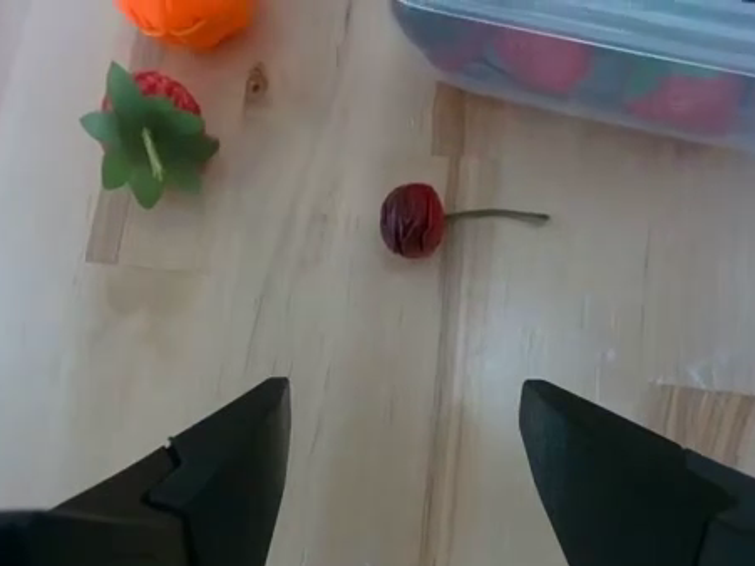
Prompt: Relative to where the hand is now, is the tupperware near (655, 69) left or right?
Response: To reach the tupperware near (655, 69), the hand has to go right.

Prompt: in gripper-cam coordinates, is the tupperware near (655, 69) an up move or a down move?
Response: In this camera frame, the fingers aim at the tupperware near (655, 69) once they move up.

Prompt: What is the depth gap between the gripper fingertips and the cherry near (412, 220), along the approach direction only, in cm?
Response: The fingertips would draw level with the cherry near (412, 220) after a forward move of 6 cm.

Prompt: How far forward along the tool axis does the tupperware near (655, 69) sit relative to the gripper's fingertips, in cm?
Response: Measured along the approach axis, the fingertips are short of the tupperware near (655, 69) by 4 cm.

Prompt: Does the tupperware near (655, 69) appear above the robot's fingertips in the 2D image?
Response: Yes.

